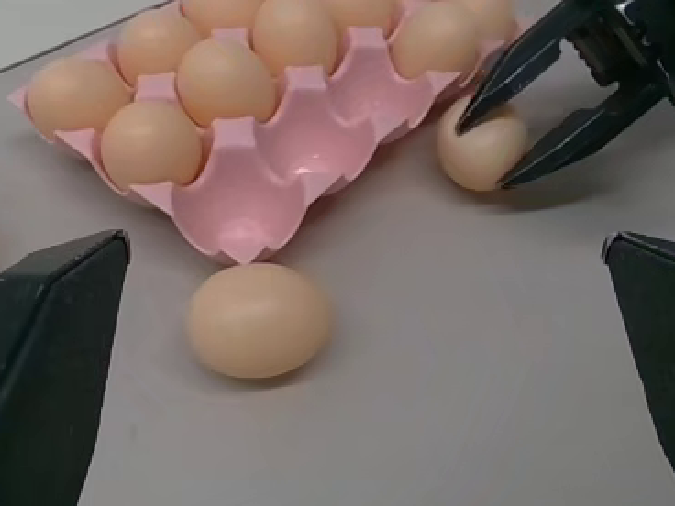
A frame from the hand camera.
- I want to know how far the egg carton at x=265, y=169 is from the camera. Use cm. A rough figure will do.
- 28 cm.
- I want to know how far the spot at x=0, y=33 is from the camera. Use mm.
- 360 mm.
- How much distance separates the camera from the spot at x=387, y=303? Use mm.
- 268 mm.
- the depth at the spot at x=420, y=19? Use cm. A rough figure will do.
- 33 cm.
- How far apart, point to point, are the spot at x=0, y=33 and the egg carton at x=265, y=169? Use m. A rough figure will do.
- 0.19 m.
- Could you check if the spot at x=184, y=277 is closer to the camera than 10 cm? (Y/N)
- N.
